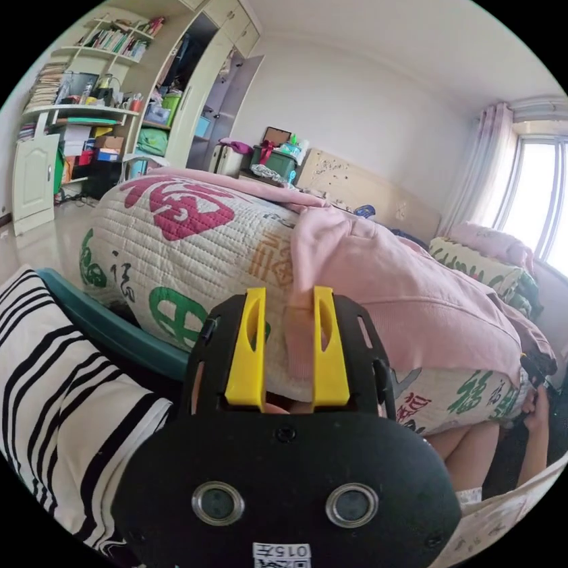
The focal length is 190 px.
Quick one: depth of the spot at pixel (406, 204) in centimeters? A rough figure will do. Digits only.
226
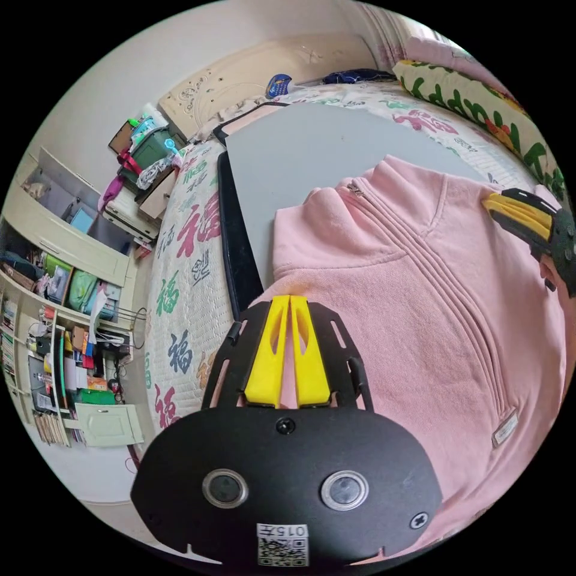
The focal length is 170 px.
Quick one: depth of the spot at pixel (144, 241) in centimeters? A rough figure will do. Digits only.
152
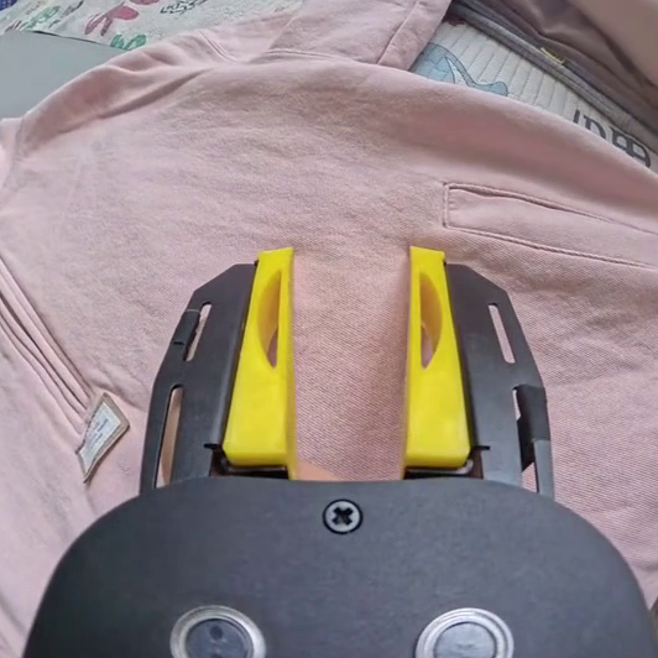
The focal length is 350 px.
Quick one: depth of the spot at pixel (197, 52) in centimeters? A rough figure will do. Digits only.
27
